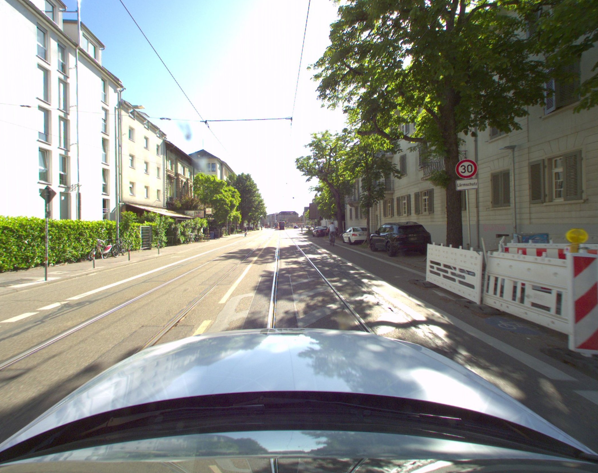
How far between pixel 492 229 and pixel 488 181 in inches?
94.3

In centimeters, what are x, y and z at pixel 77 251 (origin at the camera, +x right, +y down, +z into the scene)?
(-1066, 70, 1244)

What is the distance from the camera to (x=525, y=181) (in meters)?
12.1

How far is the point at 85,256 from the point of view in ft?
41.8

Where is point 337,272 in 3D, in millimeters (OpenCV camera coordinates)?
(1169, 1127, 8895)

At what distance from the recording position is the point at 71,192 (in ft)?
62.6

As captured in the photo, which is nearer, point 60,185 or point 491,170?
point 491,170

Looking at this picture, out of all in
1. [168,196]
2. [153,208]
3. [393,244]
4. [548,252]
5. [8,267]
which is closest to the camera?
[548,252]

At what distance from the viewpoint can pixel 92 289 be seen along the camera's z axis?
6859 mm

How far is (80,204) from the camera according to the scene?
19998mm

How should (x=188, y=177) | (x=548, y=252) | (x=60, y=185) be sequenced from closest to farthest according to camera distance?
(x=548, y=252)
(x=60, y=185)
(x=188, y=177)

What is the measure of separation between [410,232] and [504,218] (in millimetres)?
4590

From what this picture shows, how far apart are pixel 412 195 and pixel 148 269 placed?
19.6m

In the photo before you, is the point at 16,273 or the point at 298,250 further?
the point at 298,250

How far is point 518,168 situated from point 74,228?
20.1 m

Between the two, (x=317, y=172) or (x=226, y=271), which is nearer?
(x=226, y=271)

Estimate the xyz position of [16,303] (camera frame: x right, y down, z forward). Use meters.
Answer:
(-6.17, 1.46, 5.60)

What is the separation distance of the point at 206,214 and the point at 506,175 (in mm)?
32006

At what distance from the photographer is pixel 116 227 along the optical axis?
1514 cm

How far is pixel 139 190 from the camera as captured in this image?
28.8 metres

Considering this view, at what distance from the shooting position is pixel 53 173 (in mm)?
17435

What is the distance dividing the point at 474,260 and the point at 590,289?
2.15 m

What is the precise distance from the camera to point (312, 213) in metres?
53.5
